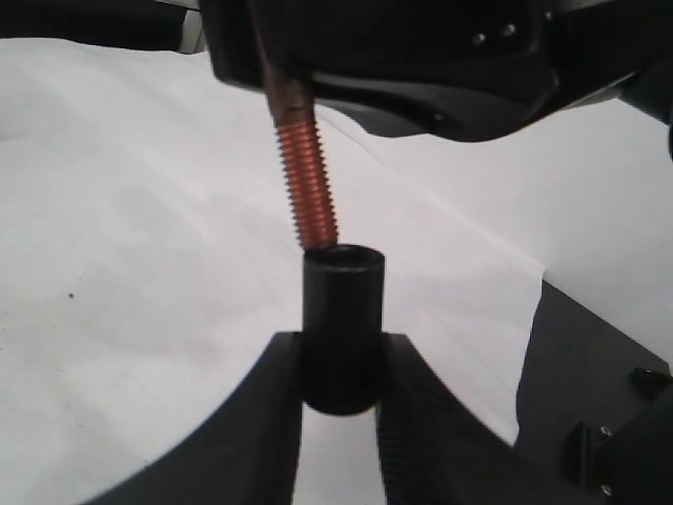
(1) Which is nearest the camera out of pixel (276, 281) and pixel (326, 275)?
Solution: pixel (326, 275)
(2) For this image, determine the depth of the black sleeve at pixel (342, 326). Measure in m. Digits only.
Solution: 0.106
(3) Which is at a greater distance from the camera, pixel (220, 85) or pixel (645, 162)?
Solution: pixel (220, 85)
(4) Pixel (450, 349) or pixel (28, 371): which one is nearer the camera?
Solution: pixel (28, 371)
(5) If you stretched a string from the black sleeve at pixel (342, 326) straight to pixel (638, 417), how long would it be? Measure in m. Digits only.
Solution: 0.358
(6) I'd like the distance from the camera to pixel (638, 417). Measure in m. Digits only.
Solution: 0.371
